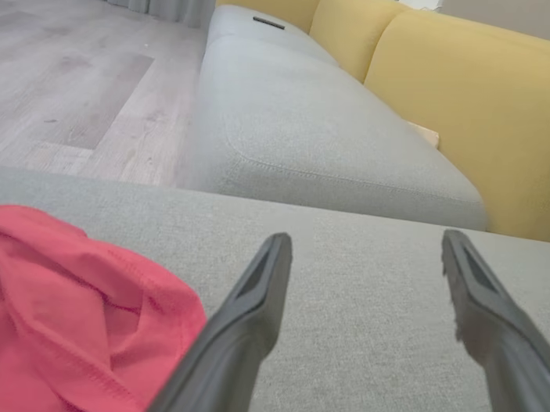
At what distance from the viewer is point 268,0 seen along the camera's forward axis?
2.608 meters

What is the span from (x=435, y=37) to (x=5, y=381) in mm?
1276

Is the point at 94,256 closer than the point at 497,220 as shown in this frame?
Yes

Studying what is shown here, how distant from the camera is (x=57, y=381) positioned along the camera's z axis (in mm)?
182

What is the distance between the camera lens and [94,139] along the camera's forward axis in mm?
1252

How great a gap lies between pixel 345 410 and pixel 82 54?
2132 mm

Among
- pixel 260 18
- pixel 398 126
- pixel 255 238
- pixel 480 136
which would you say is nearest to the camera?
pixel 255 238

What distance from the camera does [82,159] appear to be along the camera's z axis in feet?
3.745

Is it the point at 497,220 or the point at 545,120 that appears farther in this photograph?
the point at 497,220

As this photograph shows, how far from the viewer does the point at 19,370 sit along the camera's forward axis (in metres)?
0.186

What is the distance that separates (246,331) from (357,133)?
708mm

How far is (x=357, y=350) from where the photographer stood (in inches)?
9.68

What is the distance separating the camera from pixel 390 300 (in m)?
0.296

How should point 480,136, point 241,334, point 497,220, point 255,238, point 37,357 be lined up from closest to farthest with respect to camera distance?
point 241,334
point 37,357
point 255,238
point 497,220
point 480,136

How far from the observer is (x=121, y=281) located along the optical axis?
0.227 metres

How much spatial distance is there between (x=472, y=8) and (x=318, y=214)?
1509 millimetres

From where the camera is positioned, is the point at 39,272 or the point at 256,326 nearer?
the point at 256,326

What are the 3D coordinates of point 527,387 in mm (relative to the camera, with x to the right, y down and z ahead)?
(41, 30, 55)

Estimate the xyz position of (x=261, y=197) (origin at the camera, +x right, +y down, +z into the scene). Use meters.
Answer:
(-0.018, -0.013, 0.602)

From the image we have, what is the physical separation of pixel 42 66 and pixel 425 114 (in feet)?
4.834

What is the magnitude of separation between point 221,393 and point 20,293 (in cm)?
16.0

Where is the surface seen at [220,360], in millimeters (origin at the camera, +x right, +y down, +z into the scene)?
(-9, 28, 71)

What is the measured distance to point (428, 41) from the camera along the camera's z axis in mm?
1163
